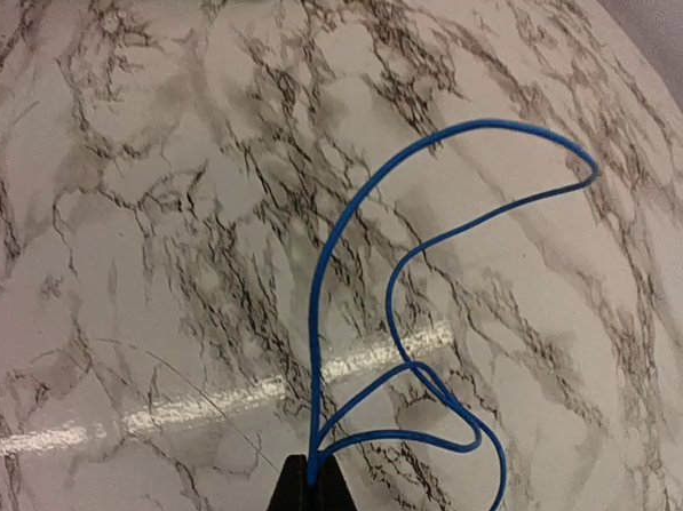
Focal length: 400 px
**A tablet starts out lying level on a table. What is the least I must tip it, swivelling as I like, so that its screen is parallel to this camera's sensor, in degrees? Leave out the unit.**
19

